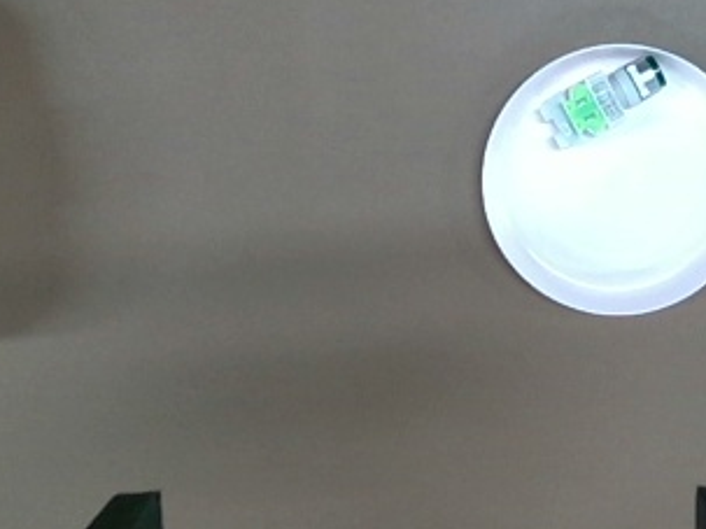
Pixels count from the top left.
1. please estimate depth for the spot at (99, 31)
Roughly 65.6 centimetres.
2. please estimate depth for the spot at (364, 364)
Roughly 66.4 centimetres.
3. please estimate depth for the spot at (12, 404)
Roughly 72.0 centimetres.
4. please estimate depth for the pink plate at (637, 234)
Roughly 60.8 centimetres.
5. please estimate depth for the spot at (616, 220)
Roughly 61.0 centimetres.
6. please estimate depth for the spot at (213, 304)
Roughly 67.7 centimetres.
